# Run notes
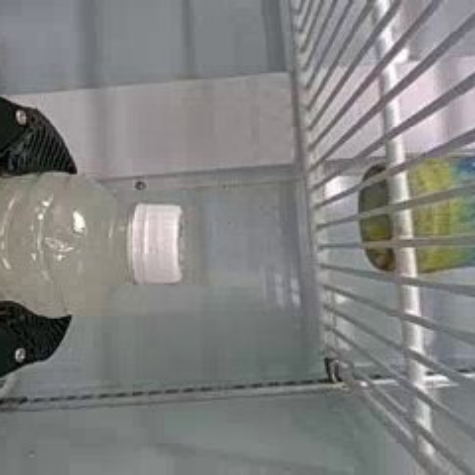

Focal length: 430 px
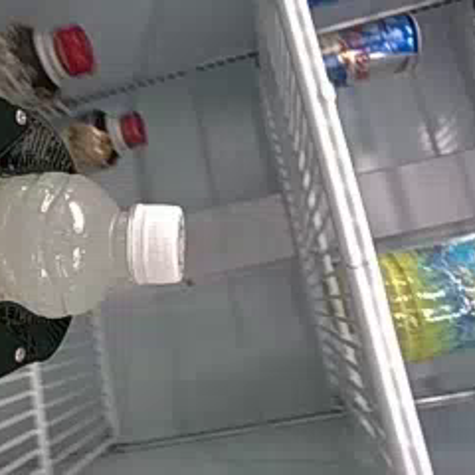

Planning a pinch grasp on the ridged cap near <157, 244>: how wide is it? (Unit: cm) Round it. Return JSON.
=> {"estimate_cm": 2}
